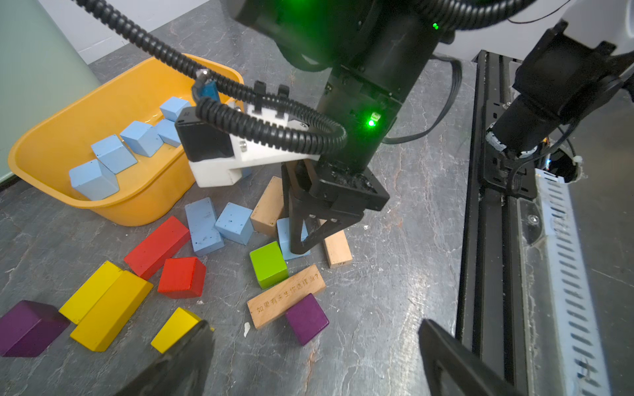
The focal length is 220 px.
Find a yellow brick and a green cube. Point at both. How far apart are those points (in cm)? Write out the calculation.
Yellow brick: pixel (104, 320), depth ≈ 19.8 cm
Green cube: pixel (269, 264), depth ≈ 21.6 cm
Offset across the image ≈ 15.1 cm
Depth offset = 21.6 - 19.8 = 1.8 cm
Distance = sqrt(offset across the image^2 + depth offset^2) = sqrt(15.1^2 + 1.8^2) = 15.2 cm
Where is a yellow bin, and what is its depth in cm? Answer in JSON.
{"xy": [67, 129], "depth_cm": 26.5}
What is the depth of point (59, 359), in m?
0.193
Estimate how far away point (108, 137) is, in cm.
28.6
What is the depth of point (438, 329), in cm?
8.3
